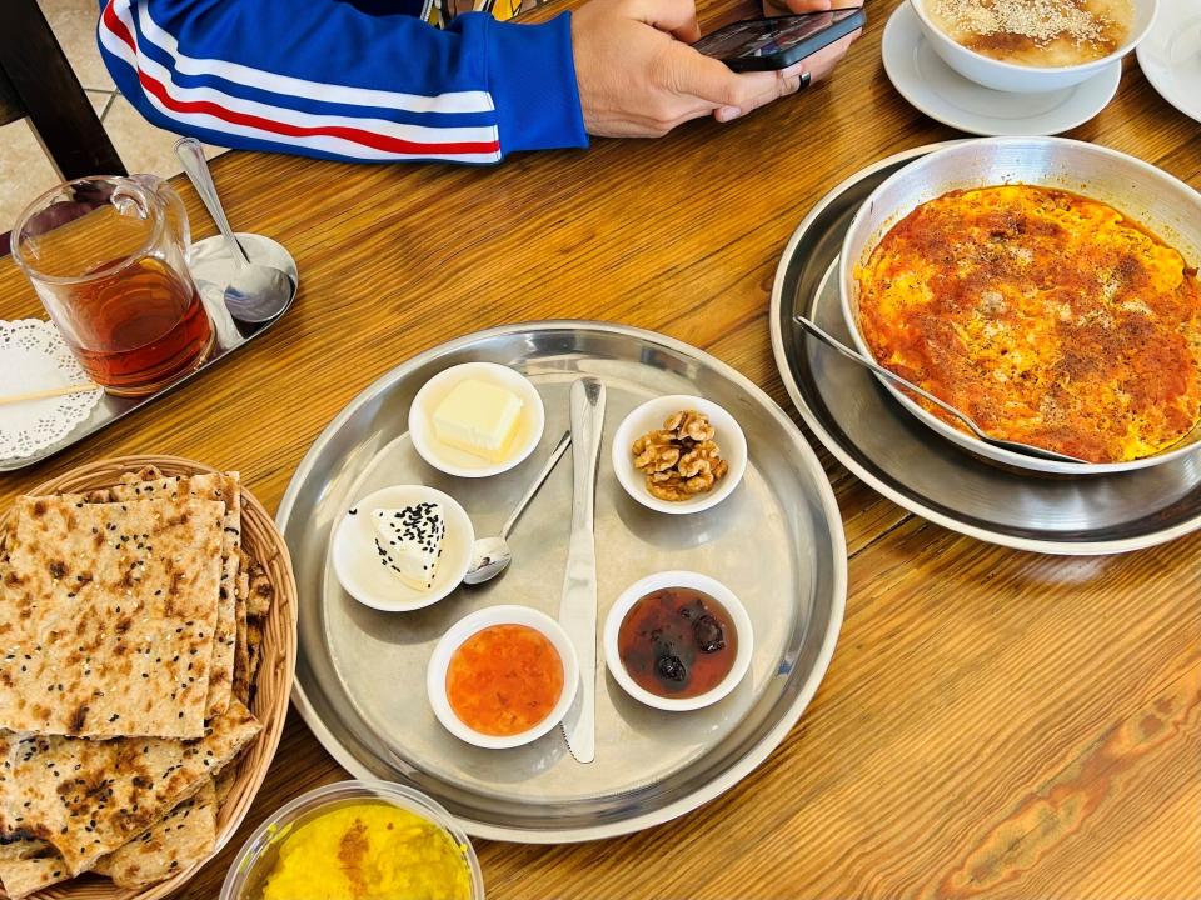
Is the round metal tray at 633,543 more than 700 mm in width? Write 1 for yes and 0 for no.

0

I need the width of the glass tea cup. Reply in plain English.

The breadth of the glass tea cup is about 85 mm.

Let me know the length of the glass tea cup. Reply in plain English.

A ruler laid along the glass tea cup would read about 121 mm.

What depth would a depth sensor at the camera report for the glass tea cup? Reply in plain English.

From where the picture was taken, the glass tea cup is about 814 mm away.

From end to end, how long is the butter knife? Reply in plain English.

Measured end to end, the butter knife is approximately 198 mm.

